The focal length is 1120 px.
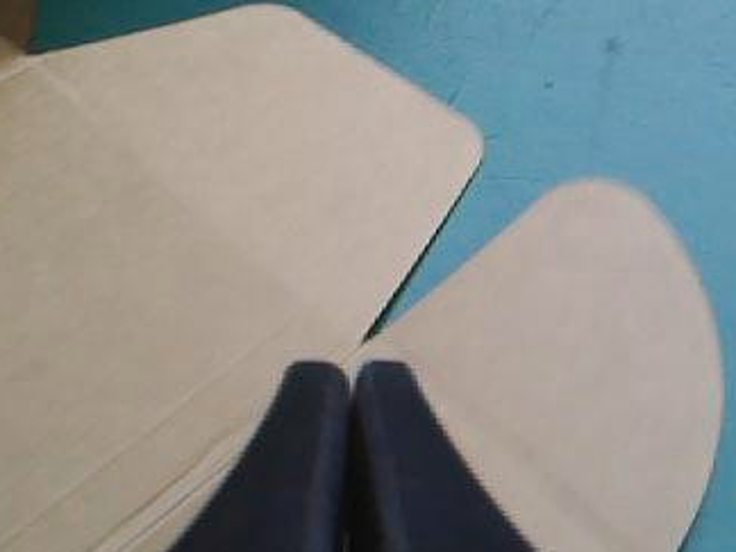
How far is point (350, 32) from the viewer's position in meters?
0.44

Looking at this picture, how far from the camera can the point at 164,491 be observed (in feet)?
0.96

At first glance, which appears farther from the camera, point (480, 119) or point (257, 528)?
point (480, 119)

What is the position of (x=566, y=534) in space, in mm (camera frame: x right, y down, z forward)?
(49, 64, 292)

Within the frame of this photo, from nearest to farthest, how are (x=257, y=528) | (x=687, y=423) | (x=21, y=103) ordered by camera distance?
(x=257, y=528)
(x=687, y=423)
(x=21, y=103)

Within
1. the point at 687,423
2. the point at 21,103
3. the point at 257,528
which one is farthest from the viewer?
the point at 21,103

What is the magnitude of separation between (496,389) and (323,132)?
119 millimetres

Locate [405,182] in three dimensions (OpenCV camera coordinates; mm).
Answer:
(13, -31, 376)

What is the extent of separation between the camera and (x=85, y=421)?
305 mm

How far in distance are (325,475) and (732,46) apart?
1.263 ft

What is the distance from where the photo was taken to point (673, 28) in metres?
0.45

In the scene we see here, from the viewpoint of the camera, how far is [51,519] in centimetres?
28.7

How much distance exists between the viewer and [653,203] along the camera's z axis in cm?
37.6

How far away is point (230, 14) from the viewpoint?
1.435ft

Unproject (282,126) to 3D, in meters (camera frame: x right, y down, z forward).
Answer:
(-0.030, -0.053, 0.392)

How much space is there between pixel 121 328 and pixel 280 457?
0.24 meters

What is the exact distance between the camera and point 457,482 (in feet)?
0.31

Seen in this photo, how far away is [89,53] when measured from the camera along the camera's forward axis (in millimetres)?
414

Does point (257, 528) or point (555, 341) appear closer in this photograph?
point (257, 528)

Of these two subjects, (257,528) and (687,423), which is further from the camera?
(687,423)

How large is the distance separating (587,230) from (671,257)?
0.088ft

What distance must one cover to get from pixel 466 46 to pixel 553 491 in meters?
0.20

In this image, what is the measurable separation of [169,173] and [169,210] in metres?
0.02
